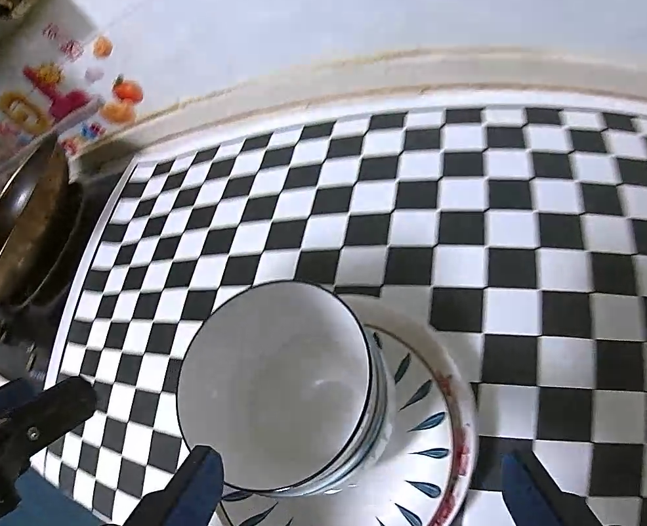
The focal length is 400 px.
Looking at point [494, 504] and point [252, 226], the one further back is point [252, 226].
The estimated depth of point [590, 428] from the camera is 21 cm.
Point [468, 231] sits 32 cm from the camera.
